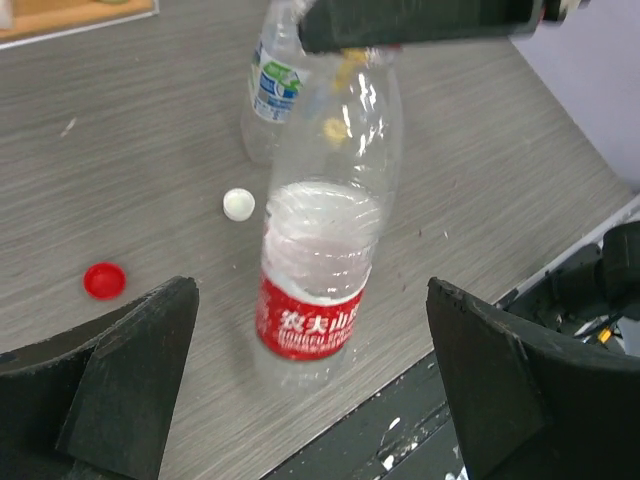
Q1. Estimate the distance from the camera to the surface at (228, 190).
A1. ~40.8cm

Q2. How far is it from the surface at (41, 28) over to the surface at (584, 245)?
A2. ~69.8cm

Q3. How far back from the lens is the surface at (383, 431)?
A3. ~36.4cm

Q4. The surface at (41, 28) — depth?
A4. ~40.2cm

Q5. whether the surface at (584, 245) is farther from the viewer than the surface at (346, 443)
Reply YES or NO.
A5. YES

